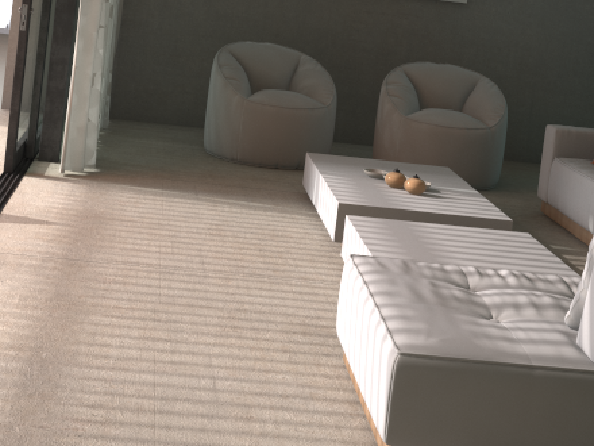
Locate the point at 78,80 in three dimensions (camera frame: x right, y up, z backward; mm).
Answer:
(-1296, 836, -7032)

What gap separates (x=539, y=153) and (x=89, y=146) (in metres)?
4.14

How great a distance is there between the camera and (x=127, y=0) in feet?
30.3

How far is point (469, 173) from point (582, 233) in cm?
131

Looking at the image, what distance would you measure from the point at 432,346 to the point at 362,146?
611 centimetres

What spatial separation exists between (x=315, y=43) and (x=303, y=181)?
7.51 ft

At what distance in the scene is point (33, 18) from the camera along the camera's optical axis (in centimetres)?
714

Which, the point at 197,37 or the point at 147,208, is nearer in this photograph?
the point at 147,208

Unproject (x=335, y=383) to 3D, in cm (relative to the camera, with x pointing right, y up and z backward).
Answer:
(13, -54, -430)

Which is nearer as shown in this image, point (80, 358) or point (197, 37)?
point (80, 358)

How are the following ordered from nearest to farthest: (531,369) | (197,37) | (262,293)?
(531,369) → (262,293) → (197,37)

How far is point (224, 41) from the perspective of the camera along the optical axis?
9.37 meters

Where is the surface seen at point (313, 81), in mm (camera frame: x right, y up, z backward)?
(122, 1000, -8503)

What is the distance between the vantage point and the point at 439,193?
664cm

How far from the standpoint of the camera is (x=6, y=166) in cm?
693

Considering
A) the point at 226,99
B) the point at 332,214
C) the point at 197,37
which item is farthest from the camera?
the point at 197,37

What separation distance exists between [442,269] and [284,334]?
738 mm

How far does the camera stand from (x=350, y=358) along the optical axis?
413 centimetres

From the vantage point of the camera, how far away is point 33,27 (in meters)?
7.21

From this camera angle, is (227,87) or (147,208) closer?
(147,208)

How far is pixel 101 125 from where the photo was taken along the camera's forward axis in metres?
8.68

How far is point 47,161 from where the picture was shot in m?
7.43

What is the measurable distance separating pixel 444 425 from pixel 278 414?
63 centimetres
